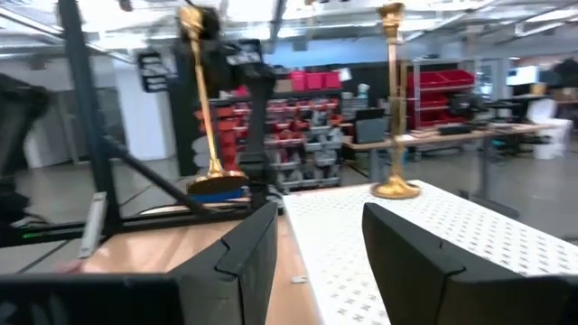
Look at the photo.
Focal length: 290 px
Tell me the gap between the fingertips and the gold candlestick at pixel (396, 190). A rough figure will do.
0.31 m
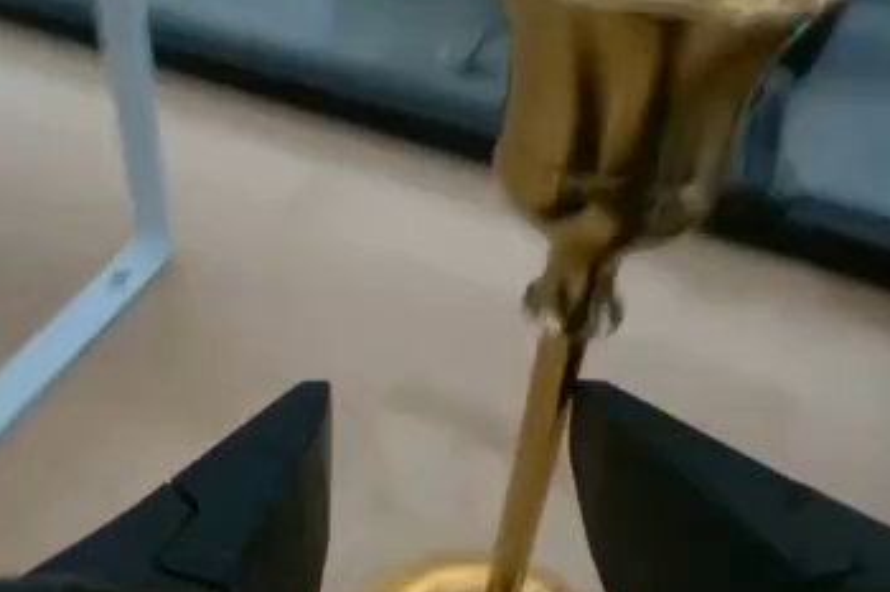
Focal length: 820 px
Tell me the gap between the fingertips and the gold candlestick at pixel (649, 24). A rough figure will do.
0.06 m
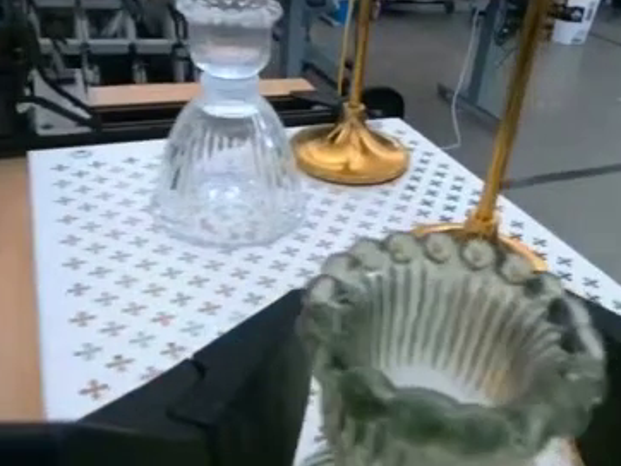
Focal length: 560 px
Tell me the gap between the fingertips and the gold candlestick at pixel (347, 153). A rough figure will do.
0.19 m
